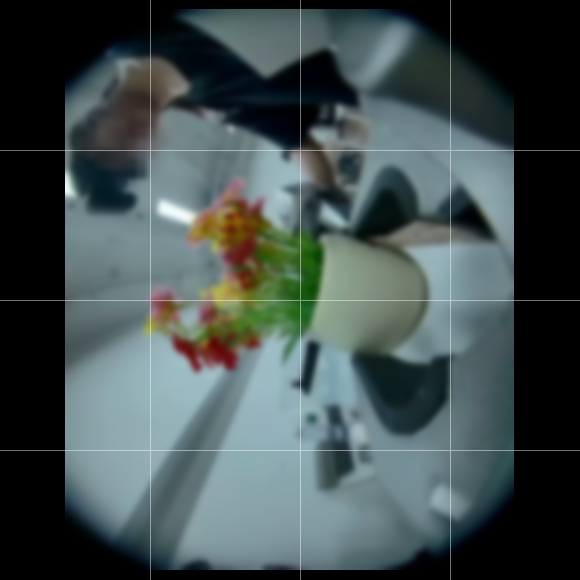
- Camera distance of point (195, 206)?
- 210.1 centimeters.
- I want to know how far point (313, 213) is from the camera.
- 17.7 centimeters.
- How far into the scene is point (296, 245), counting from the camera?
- 10.5 centimeters.
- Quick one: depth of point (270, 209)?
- 310.6 centimeters.
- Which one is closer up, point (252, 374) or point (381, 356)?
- Point (381, 356).
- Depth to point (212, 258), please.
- 292.5 centimeters.
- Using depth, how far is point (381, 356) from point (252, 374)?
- 121.3 centimeters.
